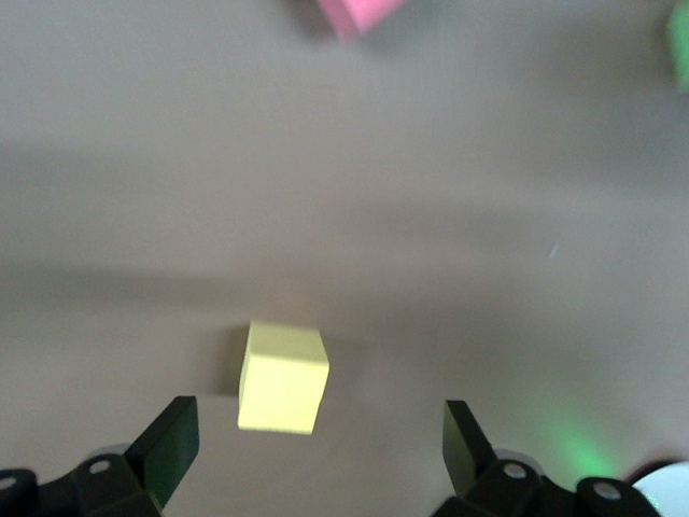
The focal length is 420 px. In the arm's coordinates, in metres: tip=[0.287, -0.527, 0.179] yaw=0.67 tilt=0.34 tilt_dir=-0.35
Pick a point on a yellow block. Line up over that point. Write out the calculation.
Yellow block: at (281, 378)
Going straight down, the gripper lands at: (291, 256)
Error right in the image ~ -0.017 m
Error up in the image ~ -0.072 m
Image right, in the arm's axes = (cos(yaw), sin(yaw)) = (cos(0.67), sin(0.67)) = (0.784, 0.621)
Image up, in the arm's axes = (-sin(yaw), cos(yaw)) = (-0.621, 0.784)
Move = error right * image right + error up * image up = -0.017 * (0.784, 0.621) + (-0.072) * (-0.621, 0.784) = (0.031, -0.067) m
Goal = tip + move = (0.287, -0.527) + (0.031, -0.067) = (0.318, -0.594) m
Distance to move = sqrt(0.031**2 + (-0.067)**2) = 0.074 m
Lined up before the move (within 0.02 m)? 0.074 >= 0.02, so no
